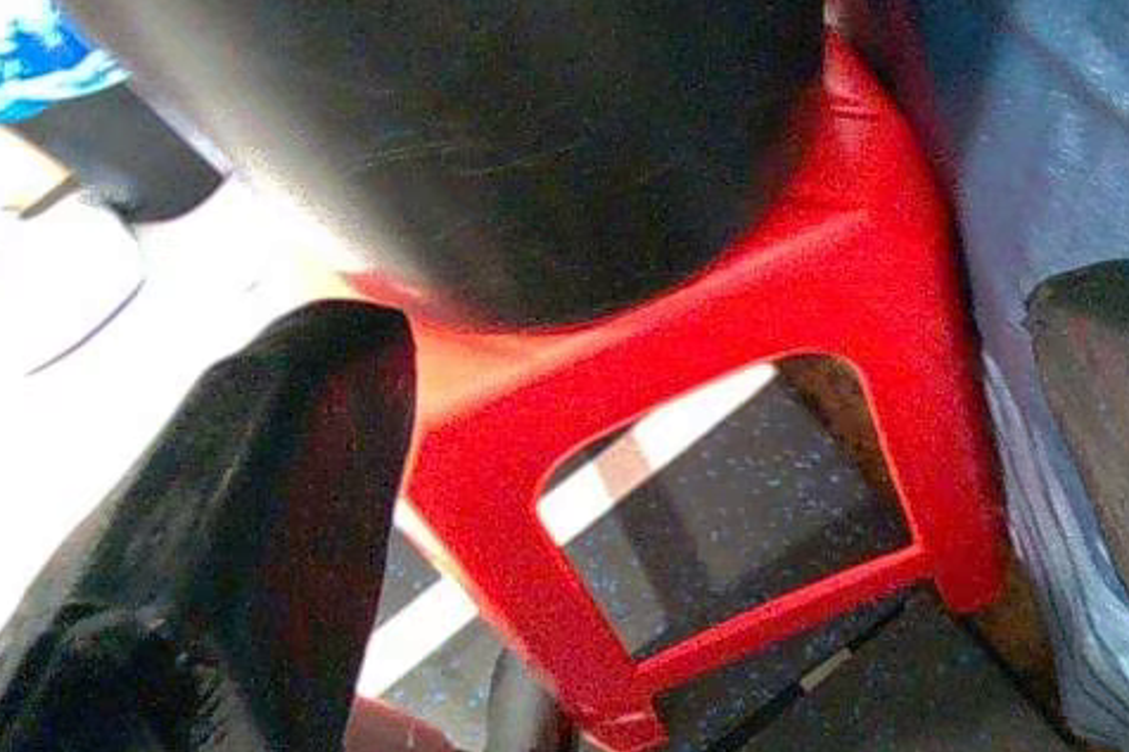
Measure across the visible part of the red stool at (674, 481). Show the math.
Real span ≈ 28.3 cm
Endpoints: (483, 613), (960, 285)
Span in the image = sqrt((960 - 483)^2 + (613 - 285)^2) = 579 px
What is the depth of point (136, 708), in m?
0.06
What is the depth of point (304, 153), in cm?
29.1
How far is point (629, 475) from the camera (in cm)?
78.5
